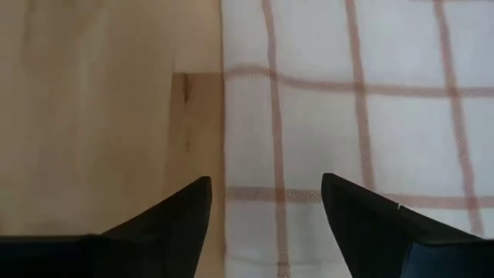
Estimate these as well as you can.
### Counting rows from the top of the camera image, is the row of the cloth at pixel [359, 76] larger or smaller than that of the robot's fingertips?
smaller

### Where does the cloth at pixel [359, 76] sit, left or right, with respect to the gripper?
right

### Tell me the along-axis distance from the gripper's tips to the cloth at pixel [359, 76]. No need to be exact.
5 centimeters

